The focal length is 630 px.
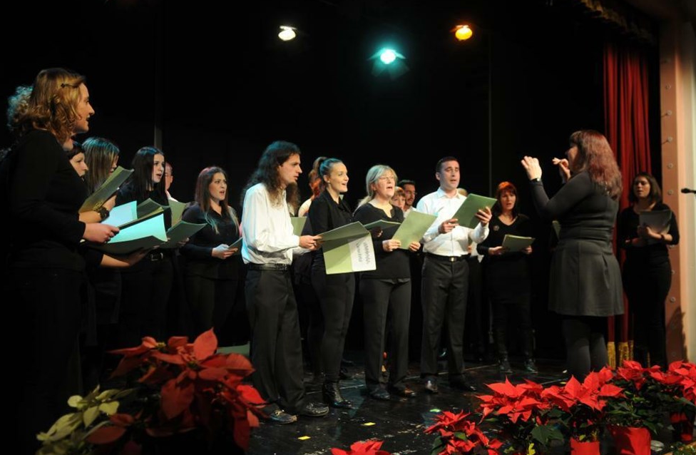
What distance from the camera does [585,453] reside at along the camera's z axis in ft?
7.74

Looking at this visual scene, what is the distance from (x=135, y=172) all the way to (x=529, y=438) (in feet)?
9.28

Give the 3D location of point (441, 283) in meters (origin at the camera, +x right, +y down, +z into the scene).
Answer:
(0.64, 0.38, 4.33)

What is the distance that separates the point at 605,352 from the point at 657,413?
46 centimetres

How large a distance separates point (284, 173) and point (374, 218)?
91 centimetres

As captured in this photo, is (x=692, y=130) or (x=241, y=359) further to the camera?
(x=692, y=130)

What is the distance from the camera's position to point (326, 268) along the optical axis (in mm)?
3525

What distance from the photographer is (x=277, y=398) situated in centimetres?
343

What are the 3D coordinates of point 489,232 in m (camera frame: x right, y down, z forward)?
(1.25, 0.05, 5.60)

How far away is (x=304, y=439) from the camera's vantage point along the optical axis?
9.98 feet

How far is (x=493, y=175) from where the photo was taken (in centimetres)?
699

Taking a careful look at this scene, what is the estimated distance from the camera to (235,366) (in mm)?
1244

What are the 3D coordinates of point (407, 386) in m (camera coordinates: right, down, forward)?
(0.41, 1.11, 4.41)

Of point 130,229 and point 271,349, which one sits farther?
point 271,349

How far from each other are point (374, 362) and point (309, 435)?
3.27ft

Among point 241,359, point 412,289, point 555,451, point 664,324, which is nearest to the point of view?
point 241,359

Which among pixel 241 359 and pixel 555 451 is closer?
pixel 241 359

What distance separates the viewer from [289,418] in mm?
3338

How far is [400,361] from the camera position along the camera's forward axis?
413 centimetres

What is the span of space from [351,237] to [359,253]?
15cm

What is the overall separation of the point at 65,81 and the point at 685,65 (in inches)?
199

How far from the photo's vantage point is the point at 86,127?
2.13m

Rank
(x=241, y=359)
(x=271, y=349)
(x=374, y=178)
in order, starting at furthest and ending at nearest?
(x=374, y=178), (x=271, y=349), (x=241, y=359)
